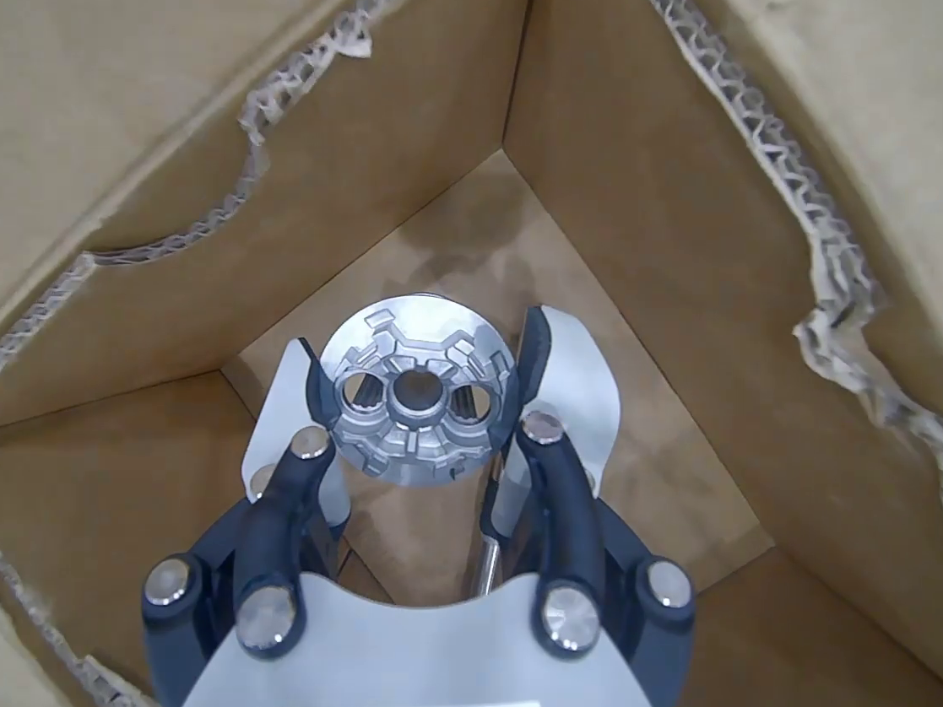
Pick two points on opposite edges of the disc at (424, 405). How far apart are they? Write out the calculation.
Actual size ~ 5.4 cm
Endpoints: (408, 295), (436, 484)
Size in the image = sqrt((436 - 408)**2 + (484 - 295)**2) = 191 px
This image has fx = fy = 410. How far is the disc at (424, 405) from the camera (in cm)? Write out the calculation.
Depth = focal length * actual size / size in the image = 410 * 5.4 / 191 = 11.6 cm
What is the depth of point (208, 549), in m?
0.077
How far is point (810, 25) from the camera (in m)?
0.076
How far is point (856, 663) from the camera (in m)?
0.143
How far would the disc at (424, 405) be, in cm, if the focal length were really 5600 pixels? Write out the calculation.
Depth = focal length * actual size / size in the image = 5600 * 5.4 / 191 = 158.3 cm
